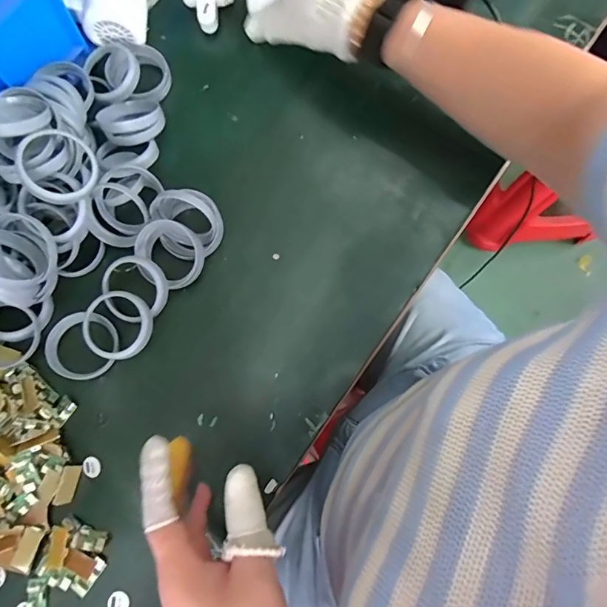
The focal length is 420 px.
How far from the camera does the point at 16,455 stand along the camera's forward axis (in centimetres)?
33.3

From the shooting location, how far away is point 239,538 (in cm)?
23.9

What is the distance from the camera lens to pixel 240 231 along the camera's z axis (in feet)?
1.308

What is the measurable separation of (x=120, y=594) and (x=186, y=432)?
0.445ft

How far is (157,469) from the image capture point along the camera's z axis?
260 mm

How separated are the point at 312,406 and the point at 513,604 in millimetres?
198

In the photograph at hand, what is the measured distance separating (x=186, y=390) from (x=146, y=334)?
0.061m

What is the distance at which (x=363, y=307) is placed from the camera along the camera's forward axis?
0.377m

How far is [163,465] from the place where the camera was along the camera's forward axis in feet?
0.864

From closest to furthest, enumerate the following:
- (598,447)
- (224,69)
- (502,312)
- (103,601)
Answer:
(598,447), (103,601), (224,69), (502,312)

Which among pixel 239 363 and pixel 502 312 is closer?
pixel 239 363

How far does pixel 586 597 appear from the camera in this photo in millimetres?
168

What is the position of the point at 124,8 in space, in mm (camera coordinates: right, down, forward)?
(-183, -301, 423)

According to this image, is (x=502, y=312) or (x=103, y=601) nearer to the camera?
(x=103, y=601)

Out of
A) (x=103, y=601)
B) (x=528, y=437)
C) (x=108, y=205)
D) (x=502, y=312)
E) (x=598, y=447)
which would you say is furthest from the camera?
(x=502, y=312)

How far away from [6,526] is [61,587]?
0.066 m

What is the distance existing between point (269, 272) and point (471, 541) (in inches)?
10.22

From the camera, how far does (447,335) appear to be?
0.521 m

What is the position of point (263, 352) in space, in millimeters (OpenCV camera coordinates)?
(-36, 44, 370)

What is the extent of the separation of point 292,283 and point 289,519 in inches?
11.70

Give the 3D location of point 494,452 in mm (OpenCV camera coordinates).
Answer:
(99, 78, 221)

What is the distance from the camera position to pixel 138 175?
384 mm

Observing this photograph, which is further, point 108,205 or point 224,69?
point 224,69
